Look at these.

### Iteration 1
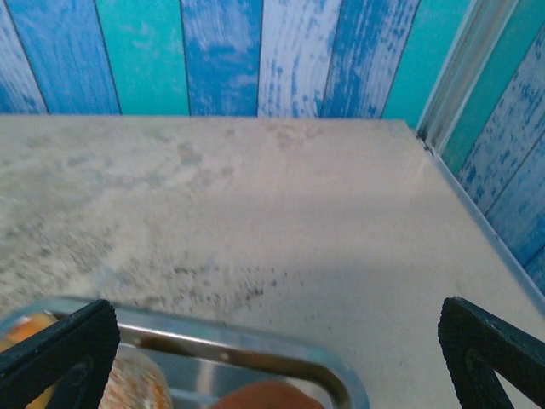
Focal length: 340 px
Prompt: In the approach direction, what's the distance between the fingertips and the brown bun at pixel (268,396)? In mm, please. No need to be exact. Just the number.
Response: 45


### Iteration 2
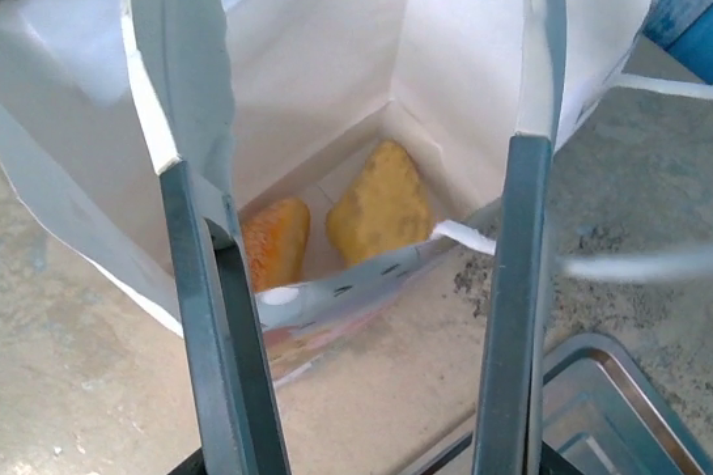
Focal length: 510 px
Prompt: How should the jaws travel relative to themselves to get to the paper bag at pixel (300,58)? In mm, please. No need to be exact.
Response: left: 41, up: 55, forward: 242


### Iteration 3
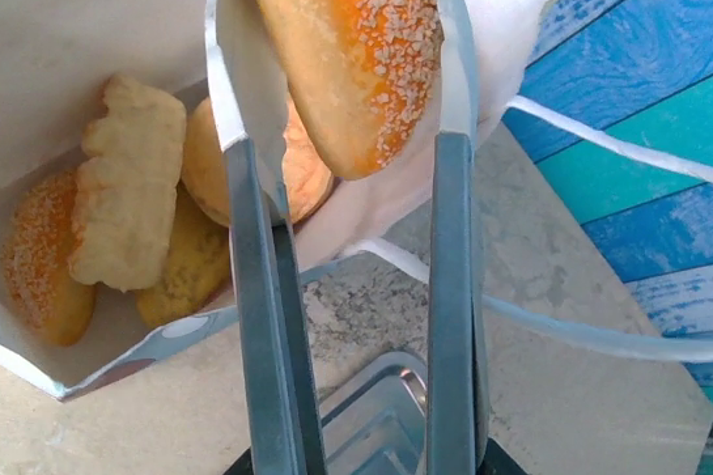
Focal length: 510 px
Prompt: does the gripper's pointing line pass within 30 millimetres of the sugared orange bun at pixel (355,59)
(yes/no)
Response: no

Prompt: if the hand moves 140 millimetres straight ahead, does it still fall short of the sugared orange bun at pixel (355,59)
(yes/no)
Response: no

